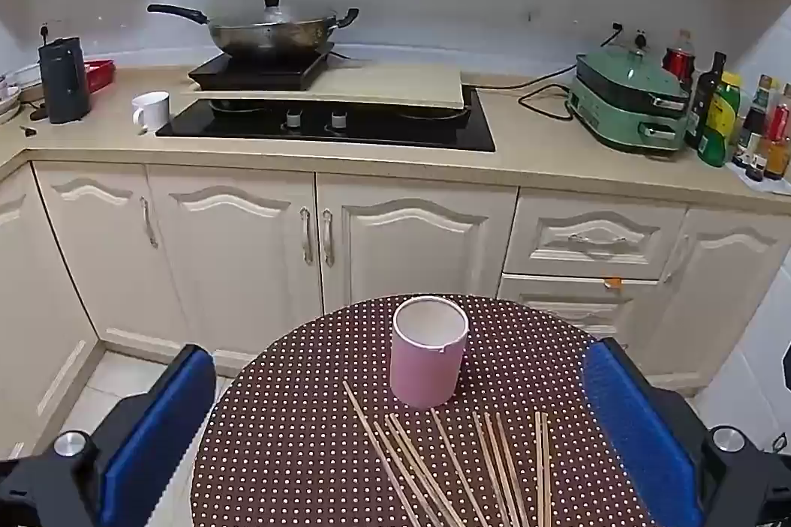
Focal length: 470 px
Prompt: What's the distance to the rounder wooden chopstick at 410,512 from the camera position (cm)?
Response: Depth: 38.5 cm.

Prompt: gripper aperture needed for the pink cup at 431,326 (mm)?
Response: The pink cup at 431,326: about 75 mm.

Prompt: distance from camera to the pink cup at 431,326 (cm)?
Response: I'd say 51.8 cm.

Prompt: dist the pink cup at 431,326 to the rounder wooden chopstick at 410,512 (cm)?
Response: Estimated: 21.2 cm.

